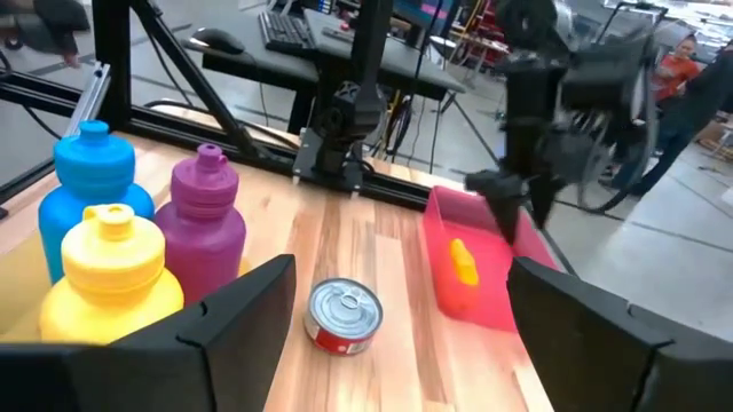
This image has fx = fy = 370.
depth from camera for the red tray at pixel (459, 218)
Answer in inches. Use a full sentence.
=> The depth at the red tray at pixel (459, 218) is 27.8 inches.
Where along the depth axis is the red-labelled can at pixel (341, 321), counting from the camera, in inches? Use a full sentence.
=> The red-labelled can at pixel (341, 321) lies at roughly 15.6 inches from the camera.
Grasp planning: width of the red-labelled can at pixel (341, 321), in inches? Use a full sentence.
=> The span of the red-labelled can at pixel (341, 321) from edge to edge is 3.1 inches.
